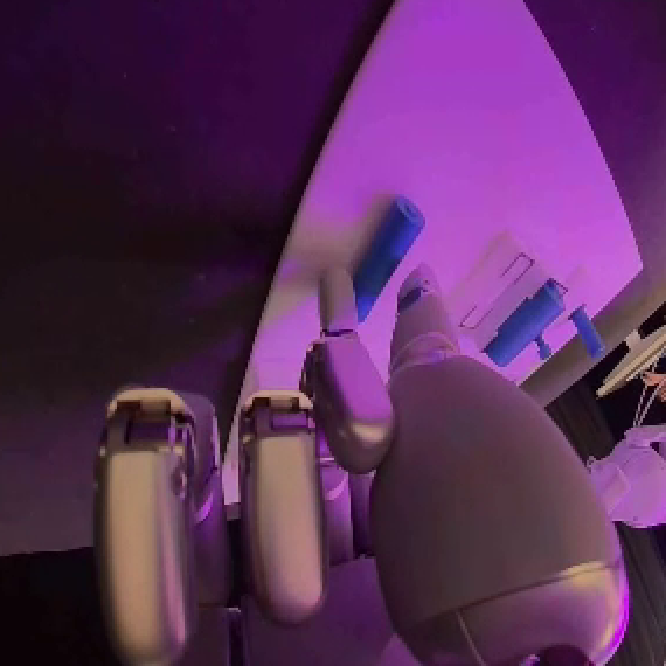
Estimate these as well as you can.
1. Is the blue peg located at x=389, y=246 less than 62 mm away from where the picture was taken?
No.
2. Looking at this photo, what's the depth of the spot at x=562, y=38? No need to be exact.
84 mm.
3. Please compare the spot at x=248, y=262 and the spot at x=349, y=24 and say which is nearer to the camera.
The spot at x=349, y=24.
4. How far is the spot at x=248, y=262 from the blue peg located at x=389, y=246? No need to be exact.
58 mm.
5. Tell me how far into the scene the spot at x=283, y=122 sits, measured from the camera. No need to be exact.
96 mm.
6. does the spot at x=510, y=148 sit further than 88 mm away from the lens
Yes.
7. Tell me the distance from the viewpoint to the spot at x=627, y=225. No need to be exact.
184 mm.
8. What's the camera depth reading for the spot at x=365, y=108? No need to be exact.
96 mm.
